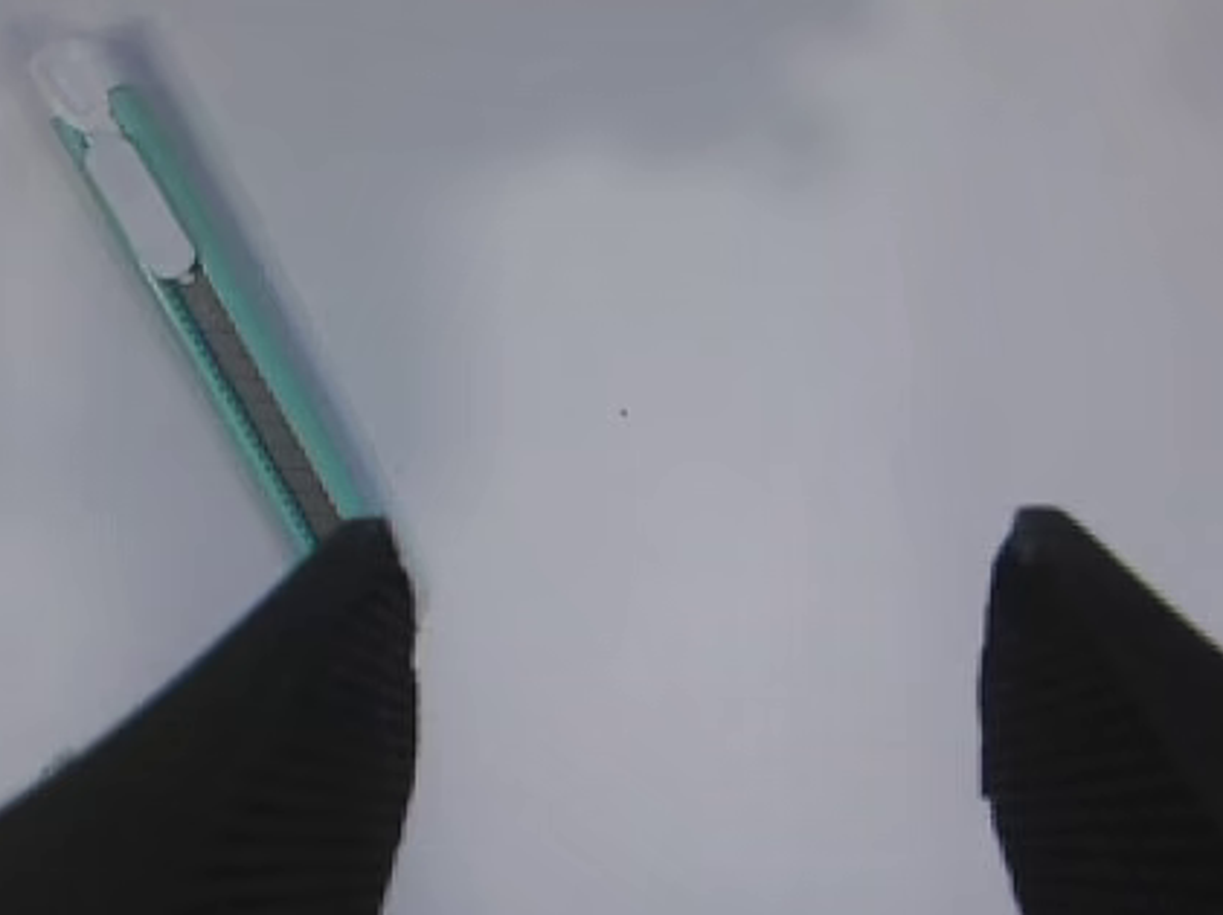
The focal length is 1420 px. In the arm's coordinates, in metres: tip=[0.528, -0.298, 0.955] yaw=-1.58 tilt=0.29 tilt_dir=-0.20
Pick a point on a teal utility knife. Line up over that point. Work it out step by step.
Teal utility knife: pixel (140, 181)
Where the gripper would land: (625, 265)
Gap right in the picture ≈ -0.090 m
Gap up in the picture ≈ 0.018 m
Picture right, in the arm's axes = (cos(yaw), sin(yaw)) = (cos(-1.58), sin(-1.58)) = (-0.009, -1.000)
Picture up, in the arm's axes = (-sin(yaw), cos(yaw)) = (1.000, -0.009)
Move = gap right · picture right + gap up · picture up = -0.090 · (-0.009, -1.000) + 0.018 · (1.000, -0.009) = (0.019, 0.090) m
New position = tip + move = (0.528, -0.298) + (0.019, 0.090) = (0.547, -0.208) m
Length of the move = √(0.019² + 0.090²) = 0.092 m
Lined up to begin with (within 0.02 m)? 0.092 ≥ 0.02, so no
